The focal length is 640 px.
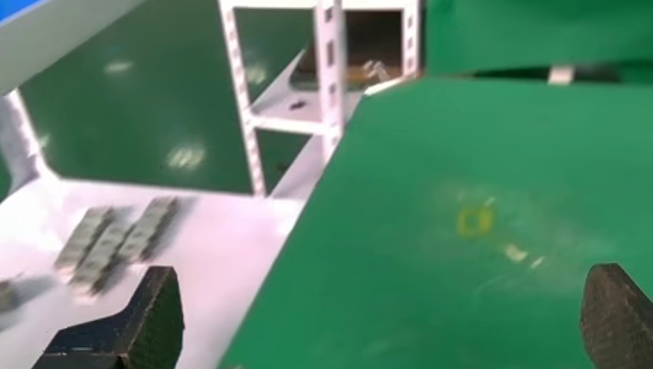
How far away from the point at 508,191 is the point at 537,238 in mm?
74

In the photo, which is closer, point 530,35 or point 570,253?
point 570,253

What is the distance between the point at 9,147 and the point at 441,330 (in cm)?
65.5

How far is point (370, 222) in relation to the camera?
0.56m

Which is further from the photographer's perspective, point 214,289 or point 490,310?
point 214,289

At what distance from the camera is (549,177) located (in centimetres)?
60.4

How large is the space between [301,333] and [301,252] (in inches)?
3.71

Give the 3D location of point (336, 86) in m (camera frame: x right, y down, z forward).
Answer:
(0.012, -0.107, 0.711)

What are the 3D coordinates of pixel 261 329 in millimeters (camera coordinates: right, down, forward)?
(-48, 107, 462)

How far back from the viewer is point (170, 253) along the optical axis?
716 millimetres

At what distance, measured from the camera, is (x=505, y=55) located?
1335mm

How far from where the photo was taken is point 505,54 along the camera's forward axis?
133.2cm

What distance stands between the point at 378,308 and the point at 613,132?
1.167ft

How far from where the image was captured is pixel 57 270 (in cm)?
68.8

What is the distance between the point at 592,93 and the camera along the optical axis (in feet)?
2.42

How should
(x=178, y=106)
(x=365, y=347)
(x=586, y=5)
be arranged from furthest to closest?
(x=178, y=106) → (x=586, y=5) → (x=365, y=347)

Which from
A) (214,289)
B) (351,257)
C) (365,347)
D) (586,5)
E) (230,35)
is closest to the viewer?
(365,347)

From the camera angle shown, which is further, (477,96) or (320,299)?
(477,96)

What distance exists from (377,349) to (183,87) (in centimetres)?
244.6

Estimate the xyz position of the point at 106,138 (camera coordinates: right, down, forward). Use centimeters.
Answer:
(-82.6, -16.9, 242.1)

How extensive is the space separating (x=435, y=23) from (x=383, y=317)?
97.1 cm

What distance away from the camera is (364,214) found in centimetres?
57.1

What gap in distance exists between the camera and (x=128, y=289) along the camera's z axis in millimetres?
668
